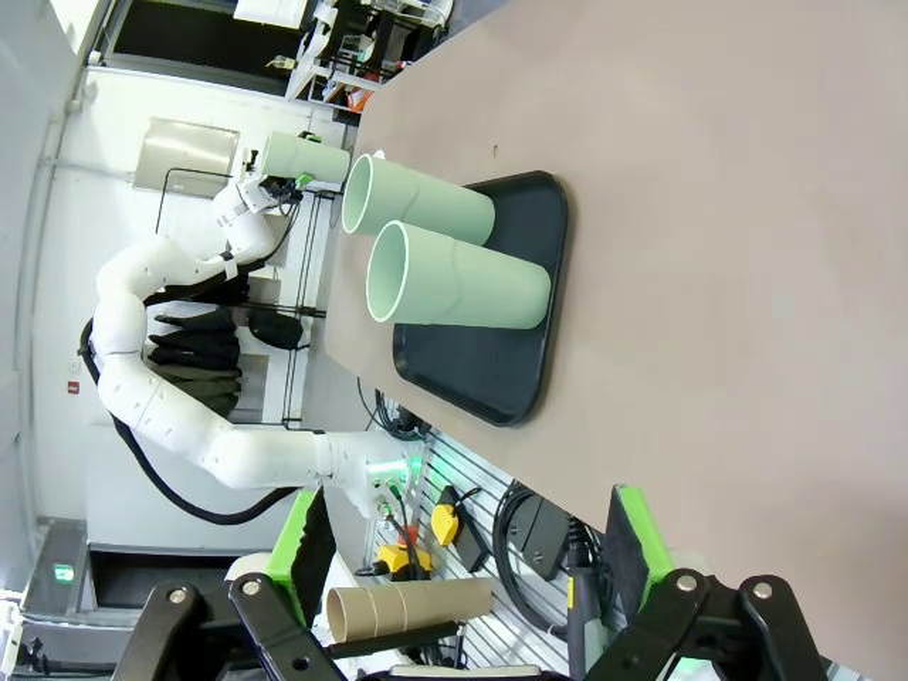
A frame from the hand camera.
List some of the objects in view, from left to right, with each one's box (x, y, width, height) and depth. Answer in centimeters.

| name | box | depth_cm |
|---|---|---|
| brown cardboard tube | [326, 577, 166, 66] | 63.1 |
| black tray | [393, 172, 176, 254] | 55.5 |

